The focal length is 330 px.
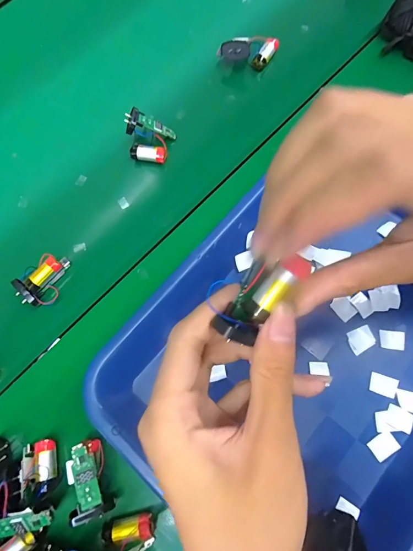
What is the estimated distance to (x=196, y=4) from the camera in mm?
455

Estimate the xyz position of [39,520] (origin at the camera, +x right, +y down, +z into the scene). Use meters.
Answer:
(-0.113, 0.166, 0.224)

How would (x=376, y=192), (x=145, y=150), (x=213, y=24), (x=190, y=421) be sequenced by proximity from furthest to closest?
(x=213, y=24) > (x=145, y=150) > (x=190, y=421) > (x=376, y=192)

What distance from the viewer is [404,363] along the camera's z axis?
271mm

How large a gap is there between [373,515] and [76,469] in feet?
0.729

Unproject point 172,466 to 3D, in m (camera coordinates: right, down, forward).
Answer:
(-0.014, 0.078, 0.135)

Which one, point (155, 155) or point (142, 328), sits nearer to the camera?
point (142, 328)

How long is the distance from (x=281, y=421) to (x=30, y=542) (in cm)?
22.4

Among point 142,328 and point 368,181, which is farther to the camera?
point 142,328

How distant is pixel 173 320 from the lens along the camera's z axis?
1.058 feet

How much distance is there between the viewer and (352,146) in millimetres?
106

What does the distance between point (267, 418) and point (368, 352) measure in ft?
0.569

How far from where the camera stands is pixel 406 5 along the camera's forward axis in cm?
35.4

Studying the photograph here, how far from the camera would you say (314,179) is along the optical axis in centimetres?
11.3

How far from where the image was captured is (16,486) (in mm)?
252

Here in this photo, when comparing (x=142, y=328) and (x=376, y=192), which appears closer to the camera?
(x=376, y=192)

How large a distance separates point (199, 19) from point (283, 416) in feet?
1.676

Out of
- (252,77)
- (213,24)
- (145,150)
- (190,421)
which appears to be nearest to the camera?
(190,421)

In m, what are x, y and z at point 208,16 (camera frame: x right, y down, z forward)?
(0.003, -0.350, 0.446)

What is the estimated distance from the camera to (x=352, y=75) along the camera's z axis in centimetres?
37.5

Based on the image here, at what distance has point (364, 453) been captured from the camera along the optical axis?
25.6 centimetres

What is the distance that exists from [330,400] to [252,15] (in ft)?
1.476
